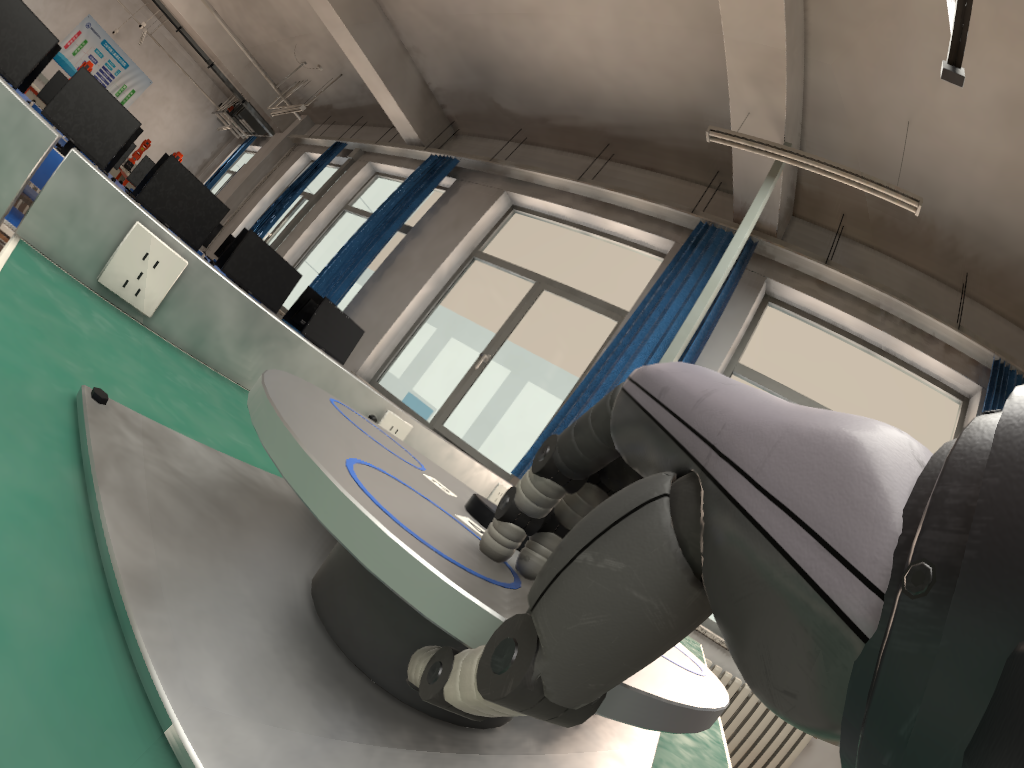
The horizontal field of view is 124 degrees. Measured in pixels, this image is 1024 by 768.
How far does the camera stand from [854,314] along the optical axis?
2.647 meters

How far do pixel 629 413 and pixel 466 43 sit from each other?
4769mm

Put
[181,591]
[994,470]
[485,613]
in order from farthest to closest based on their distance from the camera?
[181,591], [485,613], [994,470]

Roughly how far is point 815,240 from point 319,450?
3.866 metres

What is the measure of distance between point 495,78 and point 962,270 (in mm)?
4329

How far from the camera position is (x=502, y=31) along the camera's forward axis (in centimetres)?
325.4

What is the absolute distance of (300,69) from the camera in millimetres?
5683

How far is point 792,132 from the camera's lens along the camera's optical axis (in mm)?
2258

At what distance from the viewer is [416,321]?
429.5cm

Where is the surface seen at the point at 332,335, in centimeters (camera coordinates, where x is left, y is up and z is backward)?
(128.6, 34.7, -320.8)

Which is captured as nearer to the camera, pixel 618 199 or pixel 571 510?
pixel 571 510

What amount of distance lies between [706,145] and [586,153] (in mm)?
1356

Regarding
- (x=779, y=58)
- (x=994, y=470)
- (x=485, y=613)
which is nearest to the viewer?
(x=994, y=470)

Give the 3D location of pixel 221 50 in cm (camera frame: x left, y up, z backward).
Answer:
(491.7, 564.5, -551.1)

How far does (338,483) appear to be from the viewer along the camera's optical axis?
120mm

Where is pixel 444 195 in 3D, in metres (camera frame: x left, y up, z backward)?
(0.714, 1.993, -4.692)

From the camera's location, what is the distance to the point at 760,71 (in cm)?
188.2

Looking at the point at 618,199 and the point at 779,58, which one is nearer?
the point at 779,58

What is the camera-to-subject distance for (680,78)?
2727 millimetres

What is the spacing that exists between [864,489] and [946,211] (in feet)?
11.773

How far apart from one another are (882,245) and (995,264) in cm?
93.1

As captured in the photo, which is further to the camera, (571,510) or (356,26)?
(356,26)

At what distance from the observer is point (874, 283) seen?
2.477m
